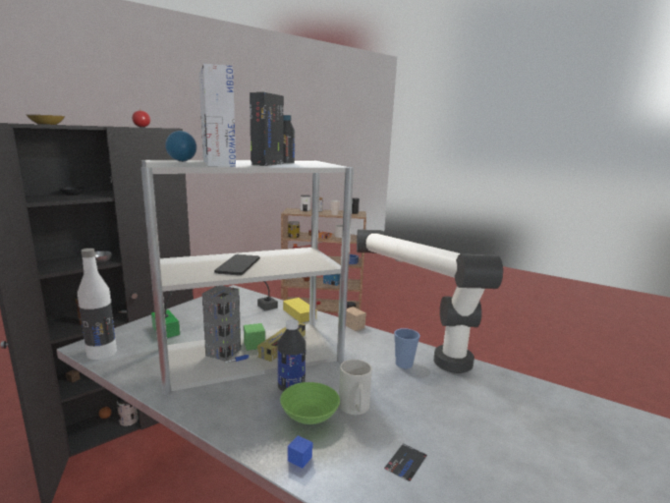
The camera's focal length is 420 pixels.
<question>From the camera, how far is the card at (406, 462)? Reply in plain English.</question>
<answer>Depth: 81.8 centimeters.</answer>
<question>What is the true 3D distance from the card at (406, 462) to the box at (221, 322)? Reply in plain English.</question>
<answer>About 56.5 centimeters, straight-line.</answer>
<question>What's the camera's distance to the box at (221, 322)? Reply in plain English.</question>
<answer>Depth: 109.6 centimeters.</answer>
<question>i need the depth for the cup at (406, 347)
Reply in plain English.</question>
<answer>113.0 centimeters.</answer>
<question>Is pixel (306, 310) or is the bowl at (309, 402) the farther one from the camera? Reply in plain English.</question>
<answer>Pixel (306, 310) is deeper.</answer>
